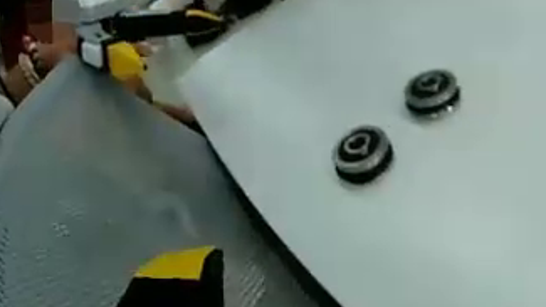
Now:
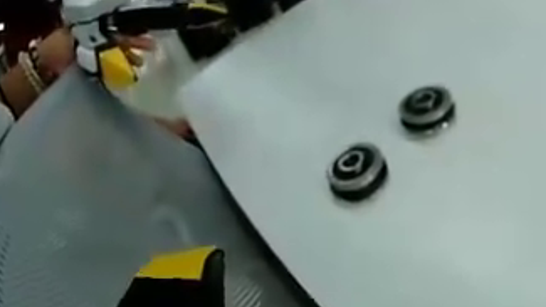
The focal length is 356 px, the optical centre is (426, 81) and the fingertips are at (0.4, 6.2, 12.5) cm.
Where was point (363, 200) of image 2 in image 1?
[369, 183]
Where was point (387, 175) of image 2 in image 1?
[393, 159]
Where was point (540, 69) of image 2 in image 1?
[543, 57]
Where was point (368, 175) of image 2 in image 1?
[374, 158]
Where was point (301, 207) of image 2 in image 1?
[305, 190]
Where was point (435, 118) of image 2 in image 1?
[441, 101]
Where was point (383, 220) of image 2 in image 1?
[389, 205]
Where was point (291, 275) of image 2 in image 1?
[297, 260]
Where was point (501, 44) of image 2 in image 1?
[505, 31]
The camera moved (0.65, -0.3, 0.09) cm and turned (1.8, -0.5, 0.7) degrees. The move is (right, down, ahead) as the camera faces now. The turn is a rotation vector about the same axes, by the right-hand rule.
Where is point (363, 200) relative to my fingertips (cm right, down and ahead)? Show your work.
Same point in image 1: (369, 183)
Lens distortion: small
Corrected for the turn = (369, 183) rotated by (-1.8, 0.5, -0.7) degrees = (373, 196)
Parallax in x = 373 − 363 = 10 px
Pixels from centre = 373 − 426 = -53 px
Depth = (focal length × move right − pixels from centre × move ahead) / parallax = (356 × 0.65 − (-53) × 0.09) / 10 = (231.4 − (-4.77)) / 10 = 236.17 / 10 = 23.6 cm
Right of the camera ≈ -4.4 cm
Down from the camera ≈ 8.3 cm
From the fingertips = (right, down, depth) − fingertips = (-4.4, 8.3, 23.6) − (0.4, 6.2, 12.5) = (-4.8, 2.1, 11.1) cm
Between the fingers? no
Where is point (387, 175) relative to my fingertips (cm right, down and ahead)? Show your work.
Same point in image 1: (393, 159)
Lens distortion: small
Corrected for the turn = (393, 159) rotated by (-1.8, 0.5, -0.7) degrees = (397, 171)
Parallax in x = 397 − 387 = 10 px
Pixels from centre = 397 − 426 = -29 px
Depth = (focal length × move right − pixels from centre × move ahead) / parallax = (356 × 0.65 − (-29) × 0.09) / 10 = (231.4 − (-2.61)) / 10 = 234.01 / 10 = 23.4 cm
Right of the camera ≈ -2.6 cm
Down from the camera ≈ 6.4 cm
From the fingertips = (right, down, depth) − fingertips = (-2.6, 6.4, 23.4) − (0.4, 6.2, 12.5) = (-3.0, 0.2, 10.9) cm
Between the fingers? no
